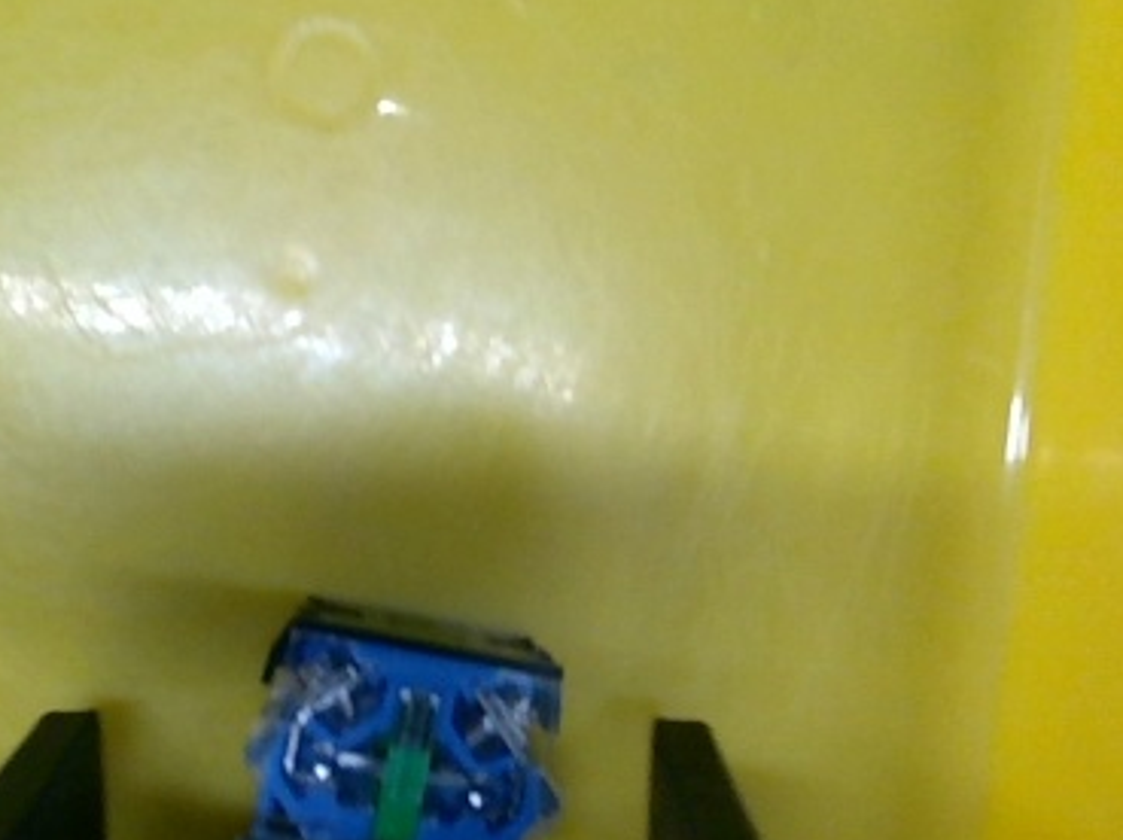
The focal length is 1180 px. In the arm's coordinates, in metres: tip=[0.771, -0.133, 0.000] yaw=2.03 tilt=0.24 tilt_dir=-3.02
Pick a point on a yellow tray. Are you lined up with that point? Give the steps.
Yellow tray: pixel (625, 135)
Where the gripper would land: (384, 768)
Error right in the picture ~ 0.035 m
Error up in the picture ~ 0.090 m
Picture right, in the arm's axes = (cos(yaw), sin(yaw)) = (cos(2.03), sin(2.03)) = (-0.443, 0.896)
Picture up, in the arm's axes = (-sin(yaw), cos(yaw)) = (-0.896, -0.443)
Move = error right * picture right + error up * picture up = 0.035 * (-0.443, 0.896) + 0.090 * (-0.896, -0.443) = (-0.096, -0.009) m
Target = tip + move = (0.771, -0.133) + (-0.096, -0.009) = (0.675, -0.142) m
Length of the move = sqrt((-0.096)**2 + (-0.009)**2) = 0.096 m
Lined up (within 0.02 m)? 0.096 >= 0.02, so no
